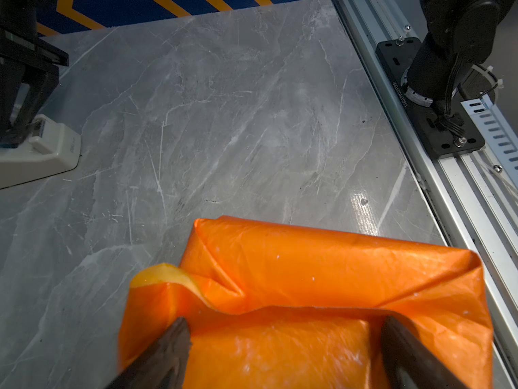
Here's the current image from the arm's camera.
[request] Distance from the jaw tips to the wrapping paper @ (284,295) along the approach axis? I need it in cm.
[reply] 1.3
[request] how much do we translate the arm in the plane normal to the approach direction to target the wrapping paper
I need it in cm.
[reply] 0.2 to the left, 0.4 up
